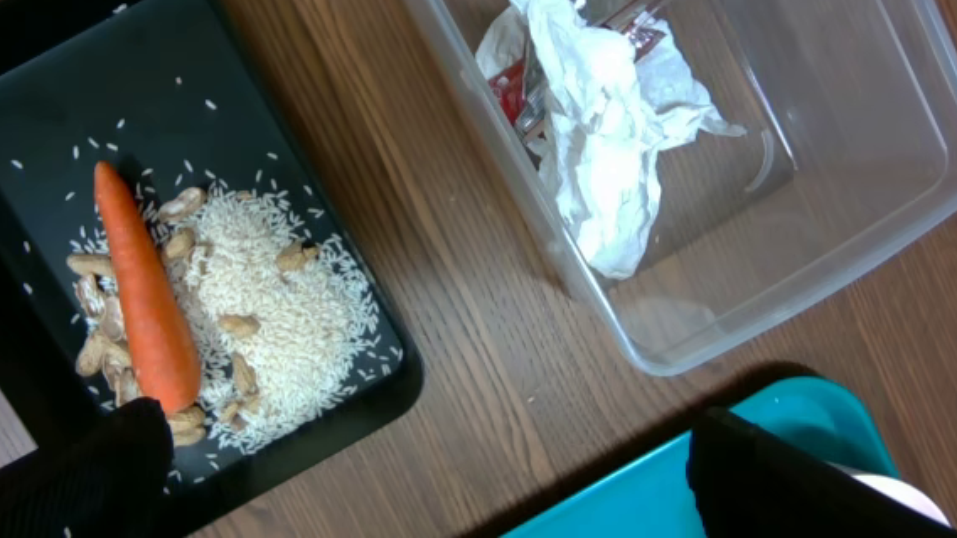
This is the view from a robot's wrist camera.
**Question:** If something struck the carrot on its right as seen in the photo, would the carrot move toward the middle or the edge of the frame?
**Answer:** the edge

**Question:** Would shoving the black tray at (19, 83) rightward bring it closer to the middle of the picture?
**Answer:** yes

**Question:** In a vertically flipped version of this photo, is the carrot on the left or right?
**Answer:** left

